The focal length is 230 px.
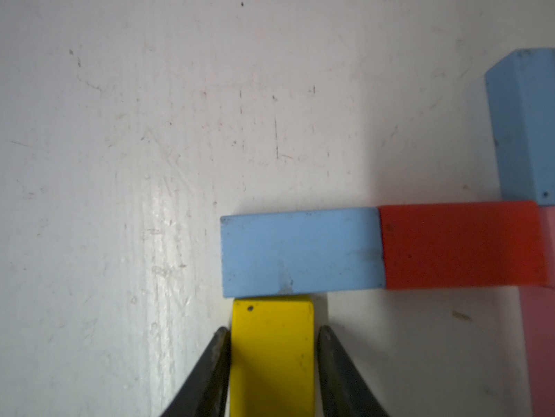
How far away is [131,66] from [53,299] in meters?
0.103

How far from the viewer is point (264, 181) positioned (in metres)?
0.104

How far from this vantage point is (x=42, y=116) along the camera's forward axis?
0.106 metres

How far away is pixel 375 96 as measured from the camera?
108mm

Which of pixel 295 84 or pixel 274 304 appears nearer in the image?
pixel 274 304

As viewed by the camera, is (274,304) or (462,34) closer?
(274,304)

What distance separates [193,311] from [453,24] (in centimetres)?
17.3

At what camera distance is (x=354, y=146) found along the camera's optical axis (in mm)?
106

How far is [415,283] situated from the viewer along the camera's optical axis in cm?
8.8

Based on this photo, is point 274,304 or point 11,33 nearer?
point 274,304

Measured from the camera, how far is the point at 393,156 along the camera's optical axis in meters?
0.106

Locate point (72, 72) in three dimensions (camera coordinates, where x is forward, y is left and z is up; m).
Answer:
(0.108, 0.097, 0.060)

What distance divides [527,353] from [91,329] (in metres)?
0.183

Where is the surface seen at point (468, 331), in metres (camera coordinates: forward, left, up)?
(0.100, -0.080, -0.048)

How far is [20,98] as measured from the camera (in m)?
0.107

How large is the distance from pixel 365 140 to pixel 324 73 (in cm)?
3.5

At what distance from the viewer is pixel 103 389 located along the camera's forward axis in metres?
0.096

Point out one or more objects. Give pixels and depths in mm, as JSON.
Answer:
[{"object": "light blue block", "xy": [300, 252], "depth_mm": 90}, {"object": "red block", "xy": [462, 245], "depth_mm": 90}, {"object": "yellow block", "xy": [273, 354], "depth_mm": 85}]
